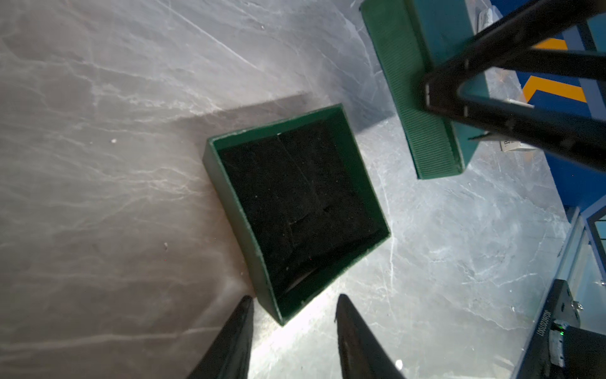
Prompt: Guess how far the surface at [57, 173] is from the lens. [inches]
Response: 3.6 inches.

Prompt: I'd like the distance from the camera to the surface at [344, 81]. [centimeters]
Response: 17.8 centimeters.

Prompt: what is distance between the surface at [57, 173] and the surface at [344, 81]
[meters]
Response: 0.185 meters.

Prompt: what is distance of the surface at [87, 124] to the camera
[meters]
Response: 0.098 meters.

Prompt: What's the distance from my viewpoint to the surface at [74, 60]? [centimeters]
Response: 9.9 centimeters.

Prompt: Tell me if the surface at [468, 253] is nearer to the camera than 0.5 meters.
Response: Yes.

